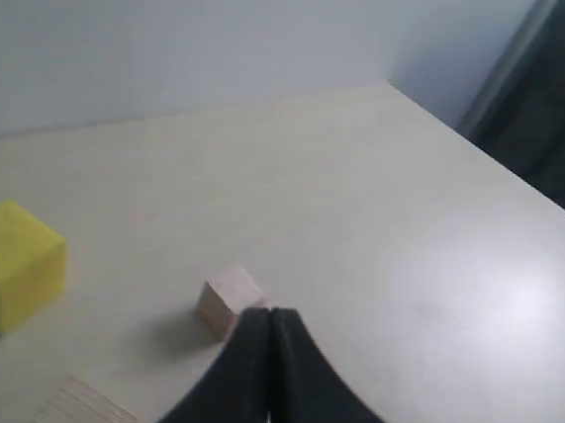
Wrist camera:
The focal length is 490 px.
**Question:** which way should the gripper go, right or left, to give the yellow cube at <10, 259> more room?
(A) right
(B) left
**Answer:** A

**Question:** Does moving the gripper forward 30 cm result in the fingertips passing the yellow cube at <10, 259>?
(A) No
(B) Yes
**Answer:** B

